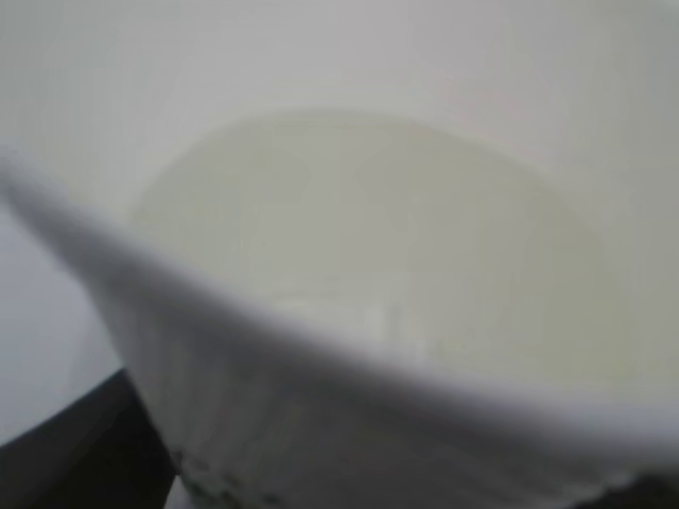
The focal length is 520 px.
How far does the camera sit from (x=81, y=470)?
0.226 ft

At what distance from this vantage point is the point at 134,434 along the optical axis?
8.1 cm

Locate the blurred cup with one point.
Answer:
(350, 403)
